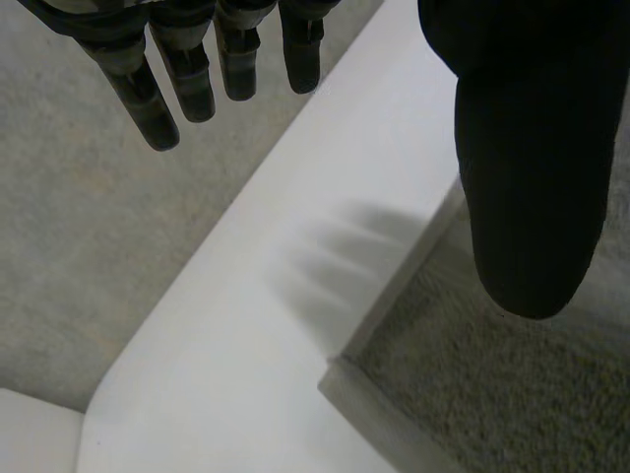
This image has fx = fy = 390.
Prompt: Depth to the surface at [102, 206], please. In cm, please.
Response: 46.6

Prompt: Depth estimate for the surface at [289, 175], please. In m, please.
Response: 0.446

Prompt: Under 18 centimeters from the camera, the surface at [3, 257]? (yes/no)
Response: no

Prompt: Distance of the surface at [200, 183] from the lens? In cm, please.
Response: 51.0

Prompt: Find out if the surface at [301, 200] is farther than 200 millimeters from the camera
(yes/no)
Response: yes

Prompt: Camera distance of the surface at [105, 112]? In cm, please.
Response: 44.5

